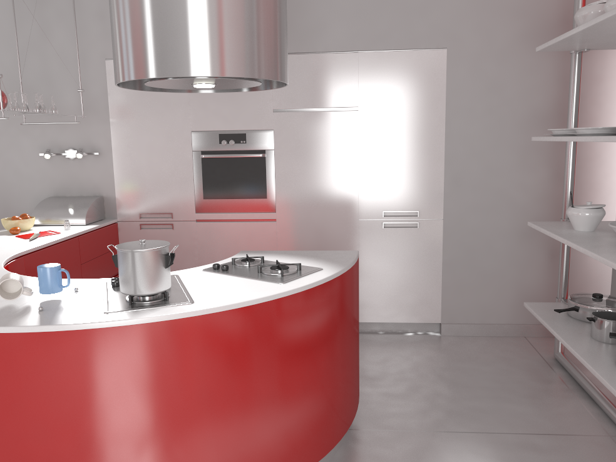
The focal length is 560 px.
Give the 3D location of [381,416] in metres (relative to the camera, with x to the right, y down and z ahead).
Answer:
(0.39, 0.97, 2.91)

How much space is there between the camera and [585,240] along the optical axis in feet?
9.05

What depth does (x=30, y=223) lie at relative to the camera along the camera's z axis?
3643mm

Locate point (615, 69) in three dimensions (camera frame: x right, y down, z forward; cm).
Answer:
(204, -108, 370)

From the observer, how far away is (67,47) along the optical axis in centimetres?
397

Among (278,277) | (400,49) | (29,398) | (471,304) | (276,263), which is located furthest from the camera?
(471,304)

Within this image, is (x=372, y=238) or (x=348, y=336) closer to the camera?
(x=348, y=336)

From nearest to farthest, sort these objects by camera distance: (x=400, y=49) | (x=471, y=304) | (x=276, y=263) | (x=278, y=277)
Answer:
(x=278, y=277) → (x=276, y=263) → (x=400, y=49) → (x=471, y=304)

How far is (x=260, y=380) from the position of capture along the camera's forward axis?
205 cm

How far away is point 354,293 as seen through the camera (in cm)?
261

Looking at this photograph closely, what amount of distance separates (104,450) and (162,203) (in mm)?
2485

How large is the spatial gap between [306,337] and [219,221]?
6.79 feet

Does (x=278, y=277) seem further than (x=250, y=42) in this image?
Yes

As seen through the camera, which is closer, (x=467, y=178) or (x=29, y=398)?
(x=29, y=398)

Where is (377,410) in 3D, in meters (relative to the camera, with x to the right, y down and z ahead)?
(0.37, 0.96, 2.97)

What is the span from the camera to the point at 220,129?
3.98 metres

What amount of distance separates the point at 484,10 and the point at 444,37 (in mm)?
304

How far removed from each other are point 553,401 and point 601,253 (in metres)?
1.03

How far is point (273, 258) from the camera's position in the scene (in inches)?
105

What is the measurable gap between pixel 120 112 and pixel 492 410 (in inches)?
124

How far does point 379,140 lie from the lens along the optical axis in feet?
12.8

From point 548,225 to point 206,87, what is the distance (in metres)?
2.15

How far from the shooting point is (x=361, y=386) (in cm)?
327
